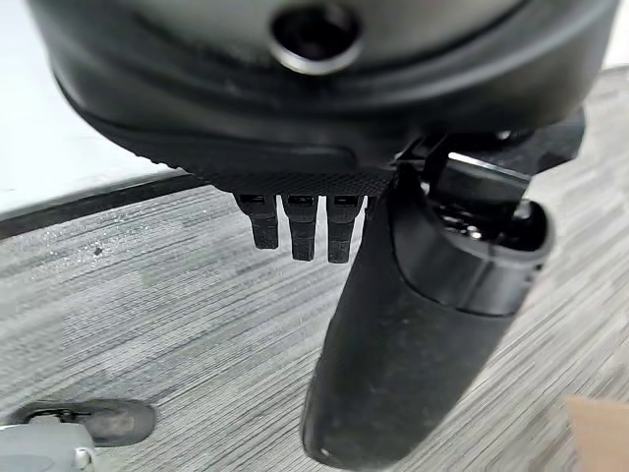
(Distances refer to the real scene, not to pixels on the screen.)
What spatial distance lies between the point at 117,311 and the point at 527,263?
63.2cm

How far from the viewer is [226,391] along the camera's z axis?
1.811 ft

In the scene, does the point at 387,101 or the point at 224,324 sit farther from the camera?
the point at 224,324

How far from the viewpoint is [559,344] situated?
80.9 cm

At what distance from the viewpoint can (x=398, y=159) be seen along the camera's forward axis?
0.205ft

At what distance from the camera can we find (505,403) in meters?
0.72

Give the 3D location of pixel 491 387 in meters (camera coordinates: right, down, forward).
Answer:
(0.389, 0.332, 0.714)

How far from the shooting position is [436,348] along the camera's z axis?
2.80 inches

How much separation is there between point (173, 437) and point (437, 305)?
620 mm

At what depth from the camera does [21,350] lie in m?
0.48

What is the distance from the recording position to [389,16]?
0.04m

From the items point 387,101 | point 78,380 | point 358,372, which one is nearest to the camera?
point 387,101

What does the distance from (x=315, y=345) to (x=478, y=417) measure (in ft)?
1.38

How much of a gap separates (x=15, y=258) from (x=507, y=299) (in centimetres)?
71.2

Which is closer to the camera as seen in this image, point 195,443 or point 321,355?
point 321,355

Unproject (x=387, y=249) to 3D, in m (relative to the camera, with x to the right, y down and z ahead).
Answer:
(0.014, 0.000, 0.069)

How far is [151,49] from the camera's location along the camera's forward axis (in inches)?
1.77

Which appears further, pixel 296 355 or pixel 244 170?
pixel 296 355

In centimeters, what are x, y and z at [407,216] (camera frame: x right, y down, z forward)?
(1.7, -0.7, 6.5)

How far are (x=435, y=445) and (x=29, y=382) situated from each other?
0.75 meters

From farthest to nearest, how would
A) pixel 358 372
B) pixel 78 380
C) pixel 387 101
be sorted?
1. pixel 78 380
2. pixel 358 372
3. pixel 387 101

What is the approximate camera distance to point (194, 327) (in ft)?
1.83

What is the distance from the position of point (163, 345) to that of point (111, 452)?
0.575 feet
